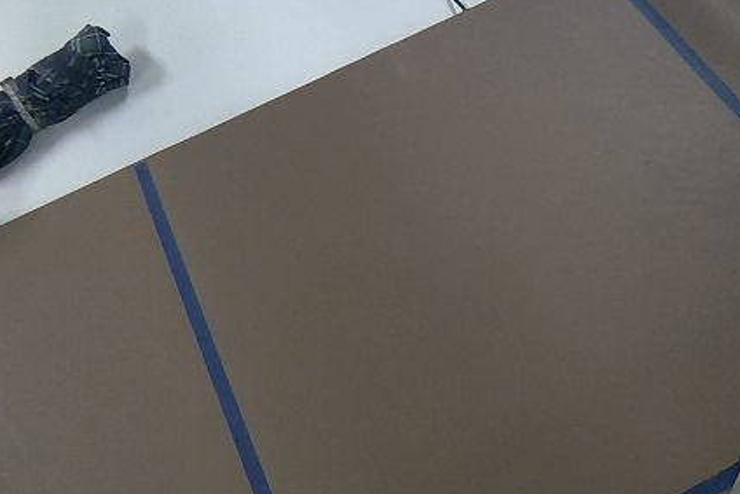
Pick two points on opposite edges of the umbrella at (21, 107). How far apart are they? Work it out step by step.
Actual size ≈ 5.4 cm
Edge pixels: (4, 81), (37, 130)
Size in the image = √((37 - 4)² + (130 - 81)²) = 59 px
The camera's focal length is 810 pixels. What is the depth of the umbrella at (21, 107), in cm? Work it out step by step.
Distance from the camera = focal length · actual size / size in the image = 810 · 5.4 / 59 = 74.1 cm
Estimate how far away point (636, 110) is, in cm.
58.3
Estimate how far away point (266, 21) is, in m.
0.817
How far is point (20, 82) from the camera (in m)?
0.757
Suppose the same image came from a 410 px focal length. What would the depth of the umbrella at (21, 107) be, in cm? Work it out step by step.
Distance from the camera = focal length · actual size / size in the image = 410 · 5.4 / 59 = 37.5 cm
